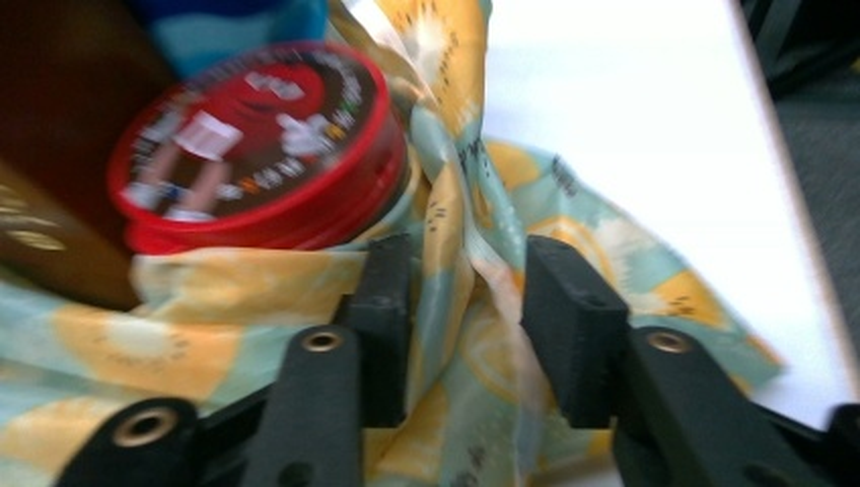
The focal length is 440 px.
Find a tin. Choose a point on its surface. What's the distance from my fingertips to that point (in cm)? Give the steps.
Where the fingertips would meet: at (464, 268), depth ≈ 11.2 cm
Tin: at (256, 143), depth ≈ 9.4 cm
Forward = object depth - fingertip depth = 9.4 - 11.2 = -1.8 cm
Right of the fingertips ≈ -4.6 cm
Down from the fingertips ≈ -2.8 cm
Total distance = sqrt(forward^2 + right^2 + down^2) = sqrt((-1.8)^2 + (-4.6)^2 + (-2.8)^2) = 5.7 cm
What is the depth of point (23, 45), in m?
0.091
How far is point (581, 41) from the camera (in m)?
0.235
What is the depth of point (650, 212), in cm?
16.2
